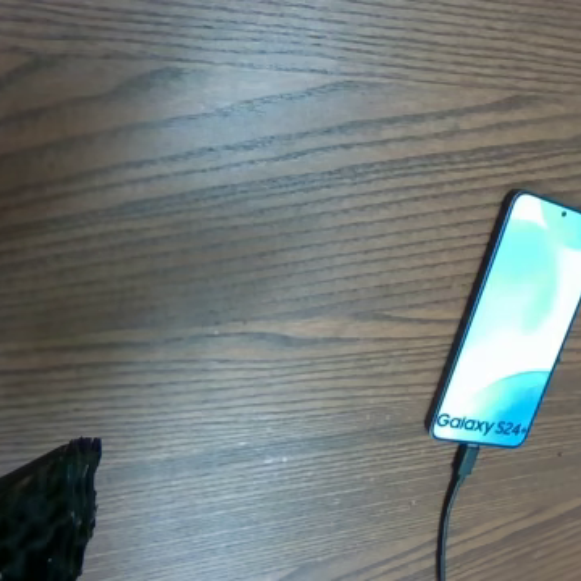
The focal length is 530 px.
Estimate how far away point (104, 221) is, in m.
0.232
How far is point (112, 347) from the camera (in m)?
0.249
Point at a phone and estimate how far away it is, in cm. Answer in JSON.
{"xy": [547, 236], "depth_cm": 30.8}
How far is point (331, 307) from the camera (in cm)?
28.2
